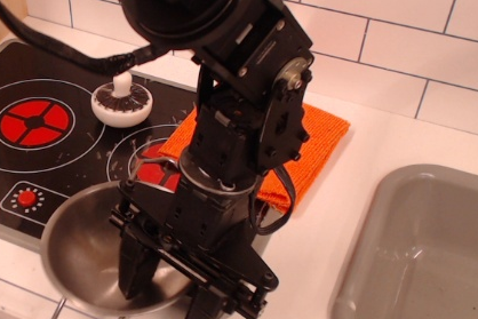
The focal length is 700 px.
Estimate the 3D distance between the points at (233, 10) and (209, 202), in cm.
13.4
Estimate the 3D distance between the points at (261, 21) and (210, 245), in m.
0.135
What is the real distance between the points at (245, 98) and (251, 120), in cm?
1.8
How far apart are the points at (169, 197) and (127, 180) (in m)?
0.026
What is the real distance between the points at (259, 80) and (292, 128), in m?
0.047
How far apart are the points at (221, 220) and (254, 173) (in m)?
0.029
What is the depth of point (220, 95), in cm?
32.9
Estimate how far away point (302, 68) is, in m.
0.299
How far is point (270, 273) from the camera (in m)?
0.361
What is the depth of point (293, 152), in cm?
34.1
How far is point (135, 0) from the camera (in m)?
0.239
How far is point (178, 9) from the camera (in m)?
0.222
